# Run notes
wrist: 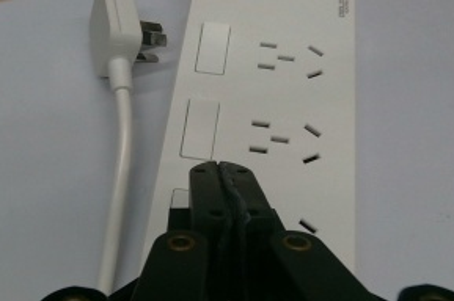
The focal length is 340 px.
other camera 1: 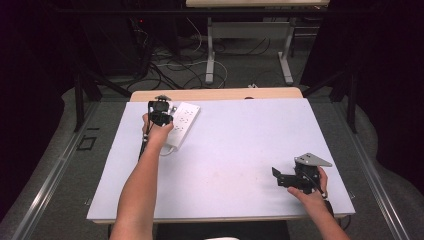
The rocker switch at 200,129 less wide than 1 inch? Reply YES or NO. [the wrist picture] YES
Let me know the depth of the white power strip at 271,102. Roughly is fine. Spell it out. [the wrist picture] six inches
